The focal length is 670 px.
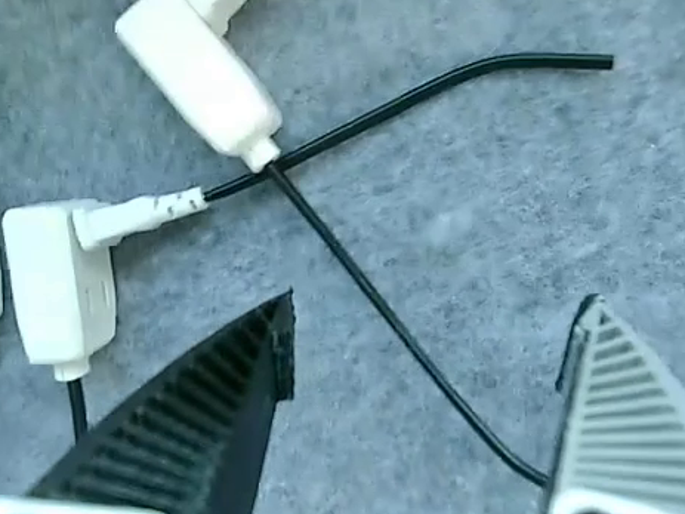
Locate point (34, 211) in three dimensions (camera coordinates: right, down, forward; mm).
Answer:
(-91, -14, 197)

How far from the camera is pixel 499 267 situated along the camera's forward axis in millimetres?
208

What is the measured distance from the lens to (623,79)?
193 mm

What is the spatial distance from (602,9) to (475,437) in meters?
0.14

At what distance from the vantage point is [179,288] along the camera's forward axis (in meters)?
0.23

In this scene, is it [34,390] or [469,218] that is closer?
[469,218]

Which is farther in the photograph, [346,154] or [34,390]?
[34,390]

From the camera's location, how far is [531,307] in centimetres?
20.9

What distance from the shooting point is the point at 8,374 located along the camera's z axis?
0.24m

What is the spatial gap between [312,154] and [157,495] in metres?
0.14

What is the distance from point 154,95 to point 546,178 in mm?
126

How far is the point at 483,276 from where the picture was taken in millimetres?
209

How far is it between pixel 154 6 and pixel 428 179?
94 millimetres

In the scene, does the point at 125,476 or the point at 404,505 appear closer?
the point at 125,476

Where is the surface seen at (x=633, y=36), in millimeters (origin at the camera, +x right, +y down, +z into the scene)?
(83, -63, 191)

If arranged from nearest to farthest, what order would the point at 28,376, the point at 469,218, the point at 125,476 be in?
the point at 125,476 → the point at 469,218 → the point at 28,376

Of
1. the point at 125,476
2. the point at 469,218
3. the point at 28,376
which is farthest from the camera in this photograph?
the point at 28,376

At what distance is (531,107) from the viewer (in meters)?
0.20

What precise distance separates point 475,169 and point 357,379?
0.255 feet

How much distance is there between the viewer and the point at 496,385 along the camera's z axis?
0.703 feet

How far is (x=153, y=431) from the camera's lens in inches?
3.71

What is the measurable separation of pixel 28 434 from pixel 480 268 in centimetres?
17.0

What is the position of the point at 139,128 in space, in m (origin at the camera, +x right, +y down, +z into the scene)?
(-0.066, -0.042, 0.216)
